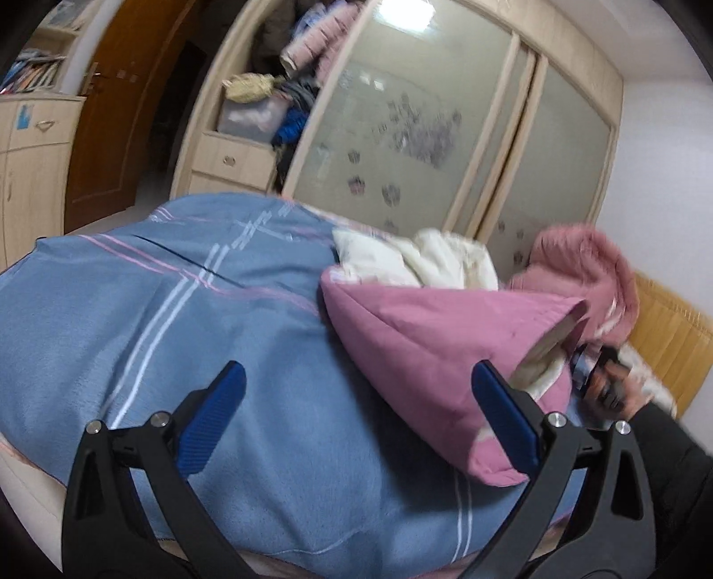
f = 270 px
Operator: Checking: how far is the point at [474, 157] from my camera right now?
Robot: Roughly 114.5 centimetres.
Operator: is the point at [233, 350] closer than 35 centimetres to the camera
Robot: Yes.
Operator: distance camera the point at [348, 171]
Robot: Roughly 115.3 centimetres.
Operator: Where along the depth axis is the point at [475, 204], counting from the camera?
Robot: Roughly 127.2 centimetres.
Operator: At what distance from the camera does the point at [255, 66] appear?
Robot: Roughly 104.6 centimetres.
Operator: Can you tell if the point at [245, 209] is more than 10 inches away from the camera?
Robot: Yes.
